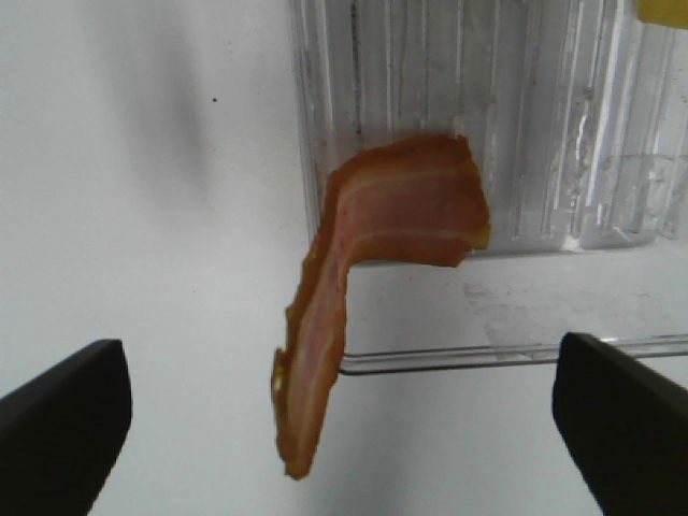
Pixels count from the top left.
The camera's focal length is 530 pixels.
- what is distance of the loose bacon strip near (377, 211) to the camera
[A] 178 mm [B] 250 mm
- [A]
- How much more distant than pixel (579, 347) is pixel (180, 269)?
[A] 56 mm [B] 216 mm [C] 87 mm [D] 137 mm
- [C]
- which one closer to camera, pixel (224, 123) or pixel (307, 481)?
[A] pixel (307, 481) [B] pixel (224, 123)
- [B]
